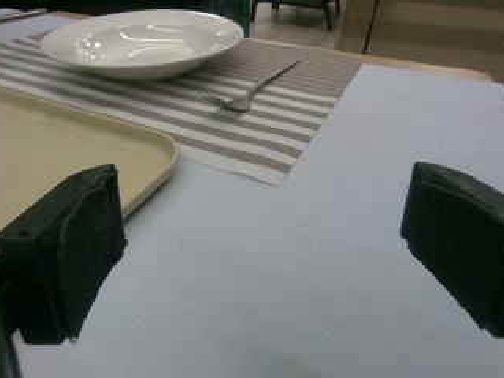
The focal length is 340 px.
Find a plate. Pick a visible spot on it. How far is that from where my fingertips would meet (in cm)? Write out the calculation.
Where the fingertips would meet: at (265, 208), depth ≈ 11.2 cm
Plate: at (144, 38), depth ≈ 43.4 cm
Ahead = object depth - fingertip depth = 43.4 - 11.2 = 32.2 cm
Right of the fingertips ≈ -12.9 cm
Down from the fingertips ≈ -19.8 cm
Straight-line distance = sqrt(ahead^2 + right^2 + down^2) = sqrt(32.2^2 + (-12.9)^2 + (-19.8)^2) = 39.9 cm
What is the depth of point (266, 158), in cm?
24.9
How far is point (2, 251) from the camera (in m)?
0.062
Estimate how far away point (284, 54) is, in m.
0.437
